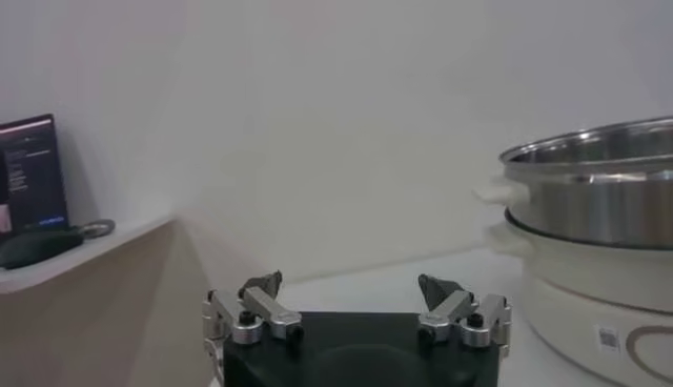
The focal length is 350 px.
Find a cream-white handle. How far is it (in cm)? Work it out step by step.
Pixel: (506, 192)
Opposite edges: (478, 188), (529, 194)
Size in the image = √((529 - 478)² + (194 - 188)²) = 51 px
True size ≈ 5.4 cm
Distance = focal length × true size / size in the image = 350 × 5.4 / 51 = 37.1 cm
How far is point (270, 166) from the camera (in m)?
0.730
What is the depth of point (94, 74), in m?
0.729
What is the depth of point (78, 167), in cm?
76.7
